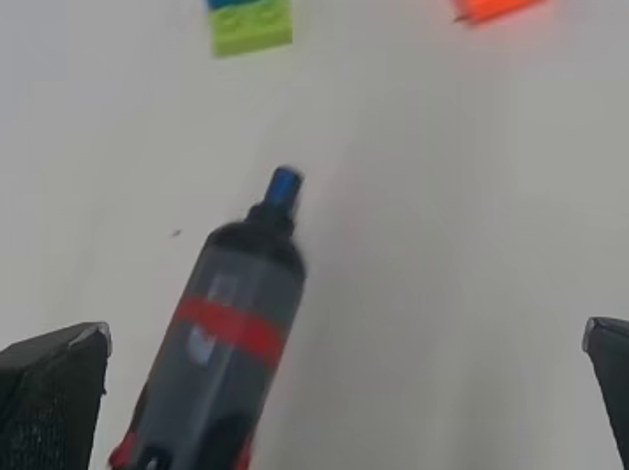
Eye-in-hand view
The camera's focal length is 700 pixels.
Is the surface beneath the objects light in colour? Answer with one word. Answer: Yes
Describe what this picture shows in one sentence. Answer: A dark bottle-shaped object with a red band and a blue tip is between two black gripper fingers, with a green and blue toy brick and part of an orange object near the top edge.
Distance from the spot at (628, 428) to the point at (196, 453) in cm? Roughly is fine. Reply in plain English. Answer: The direct distance between the point at (196, 453) and the spot at (628, 428) works out to 11 centimetres.
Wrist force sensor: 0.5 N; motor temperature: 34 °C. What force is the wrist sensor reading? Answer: The wrist force sensor reads 0.5 N.
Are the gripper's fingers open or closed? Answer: The gripper's fingers are open.
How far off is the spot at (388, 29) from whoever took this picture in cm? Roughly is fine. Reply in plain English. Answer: From the lens, the spot at (388, 29) is about 27 centimetres away.
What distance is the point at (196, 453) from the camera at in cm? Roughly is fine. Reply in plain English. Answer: The scene depth at the point at (196, 453) is 17 centimetres.
